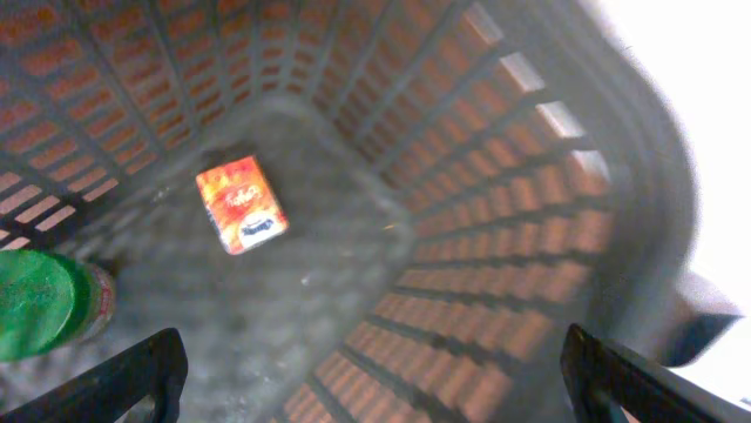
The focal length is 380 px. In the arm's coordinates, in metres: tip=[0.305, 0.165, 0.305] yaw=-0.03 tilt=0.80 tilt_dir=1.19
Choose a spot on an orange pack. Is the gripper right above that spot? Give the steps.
Orange pack: at (247, 215)
Going straight down, the gripper lands at: (272, 327)
Error right in the image ≈ -0.034 m
Error up in the image ≈ 0.102 m
Image right, in the arm's axes = (cos(yaw), sin(yaw)) = (cos(-0.03), sin(-0.03)) = (1.000, -0.030)
Image up, in the arm's axes = (-sin(yaw), cos(yaw)) = (0.030, 1.000)
Move = error right × image right + error up × image up = -0.034 × (1.000, -0.030) + 0.102 × (0.030, 1.000) = (-0.031, 0.103) m
Goal = tip + move = (0.305, 0.165) + (-0.031, 0.103) = (0.274, 0.268) m
Length of the move = √((-0.031)² + 0.103²) = 0.108 m
Lined up (within 0.02 m)? 0.108 ≥ 0.02, so no
